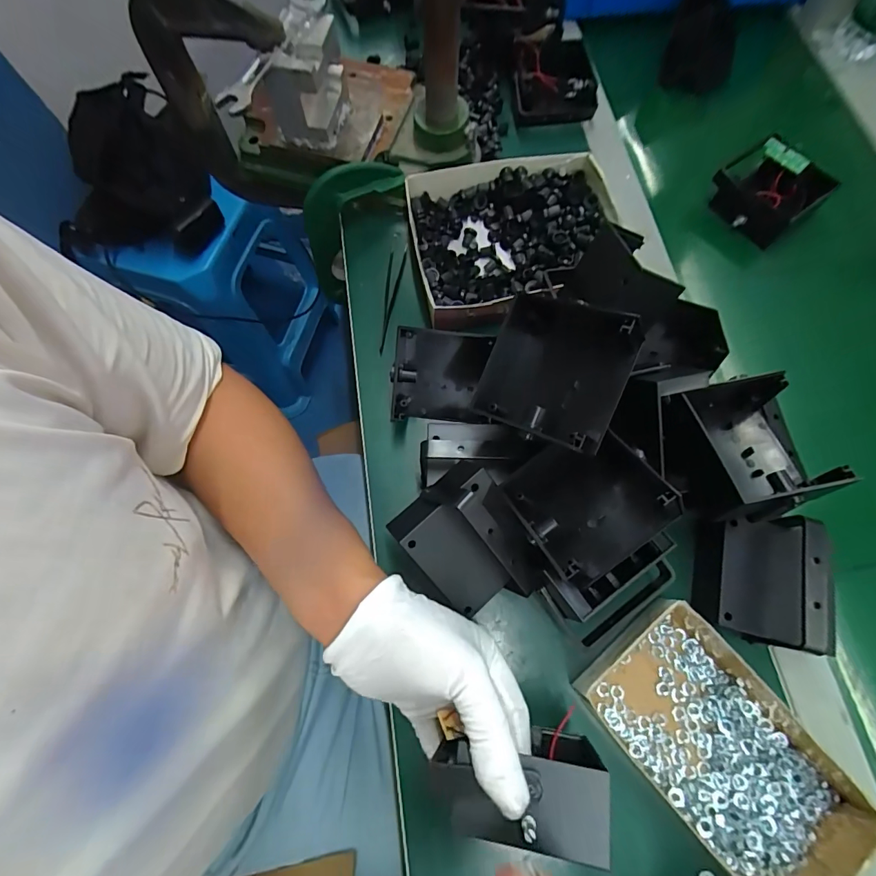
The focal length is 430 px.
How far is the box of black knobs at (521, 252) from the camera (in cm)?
44.2
